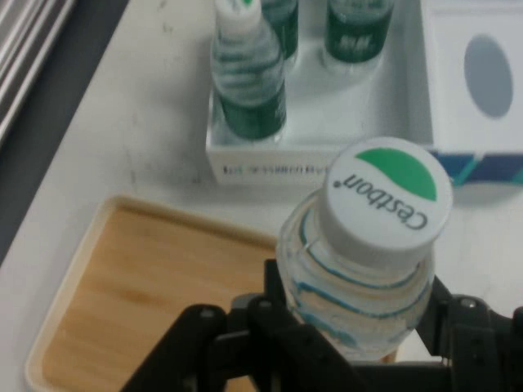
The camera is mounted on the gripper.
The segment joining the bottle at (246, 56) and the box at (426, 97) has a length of 0.17 m.
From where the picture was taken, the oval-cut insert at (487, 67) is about 0.44 m away.
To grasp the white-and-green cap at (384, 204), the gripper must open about 0.03 m.
